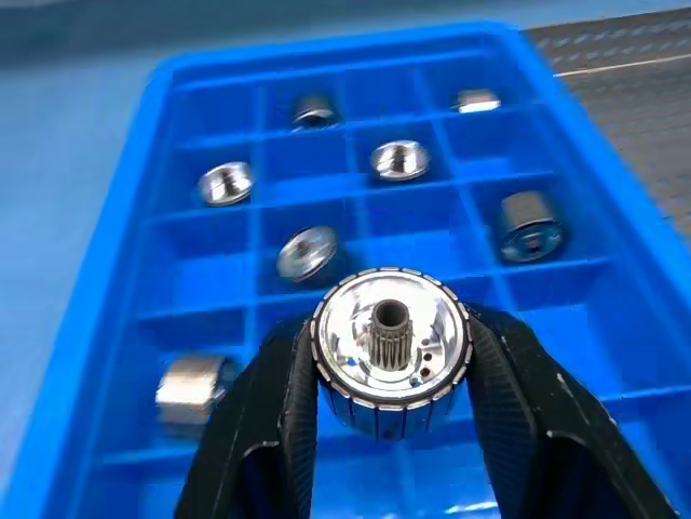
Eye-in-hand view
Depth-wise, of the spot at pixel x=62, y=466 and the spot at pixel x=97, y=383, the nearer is the spot at pixel x=62, y=466.
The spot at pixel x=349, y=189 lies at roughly 25 centimetres from the camera.
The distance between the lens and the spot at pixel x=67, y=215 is 27 centimetres.
